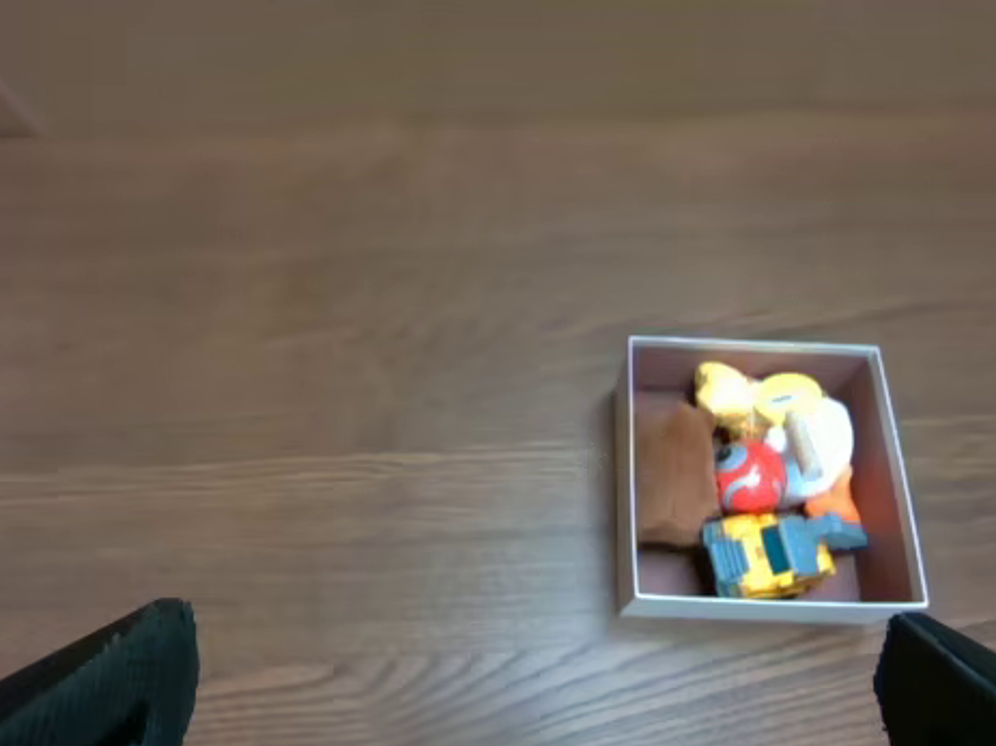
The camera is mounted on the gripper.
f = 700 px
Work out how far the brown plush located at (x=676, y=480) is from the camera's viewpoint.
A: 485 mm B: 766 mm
A
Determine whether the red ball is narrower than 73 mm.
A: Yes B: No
A
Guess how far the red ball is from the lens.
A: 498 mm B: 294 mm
A
